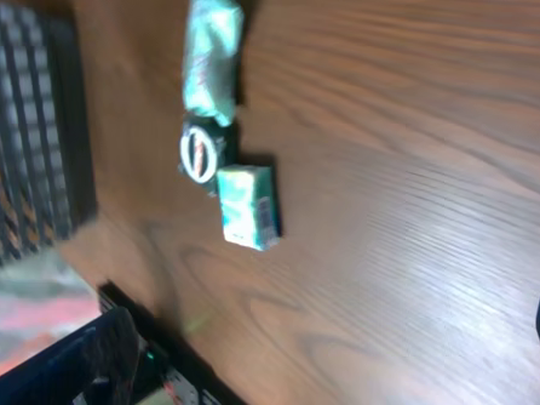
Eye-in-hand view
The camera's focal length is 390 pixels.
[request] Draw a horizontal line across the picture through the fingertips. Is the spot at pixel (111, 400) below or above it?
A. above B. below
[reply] B
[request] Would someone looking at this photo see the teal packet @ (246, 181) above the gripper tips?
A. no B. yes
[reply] B
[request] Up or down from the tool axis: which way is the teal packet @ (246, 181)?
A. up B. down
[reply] B
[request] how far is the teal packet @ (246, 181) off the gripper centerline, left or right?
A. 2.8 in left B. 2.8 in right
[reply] A
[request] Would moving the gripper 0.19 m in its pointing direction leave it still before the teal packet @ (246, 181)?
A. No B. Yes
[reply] B
